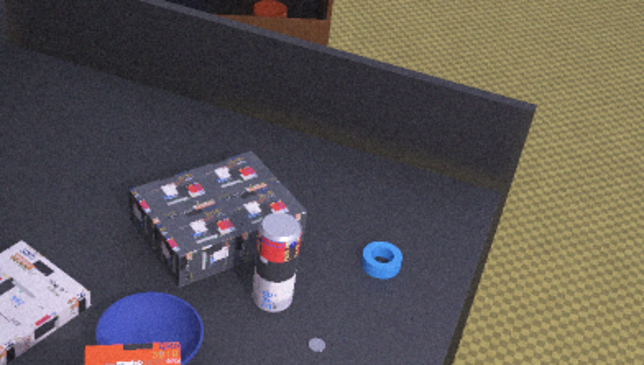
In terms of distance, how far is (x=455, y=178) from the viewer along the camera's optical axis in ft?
4.987

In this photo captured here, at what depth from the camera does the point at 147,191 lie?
4.202 ft

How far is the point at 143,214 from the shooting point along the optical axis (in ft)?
4.131

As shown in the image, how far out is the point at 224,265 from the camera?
4.114 ft

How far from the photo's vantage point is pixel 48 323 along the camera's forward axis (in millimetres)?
1128

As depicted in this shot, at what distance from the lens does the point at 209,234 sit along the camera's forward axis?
1.229m

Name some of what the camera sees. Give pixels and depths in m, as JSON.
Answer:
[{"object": "box", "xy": [209, 216], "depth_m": 1.257}]

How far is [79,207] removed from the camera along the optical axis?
1325 mm

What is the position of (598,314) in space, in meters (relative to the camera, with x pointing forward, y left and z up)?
(2.295, -0.672, -0.324)

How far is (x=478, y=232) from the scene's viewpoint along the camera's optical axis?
138.2cm
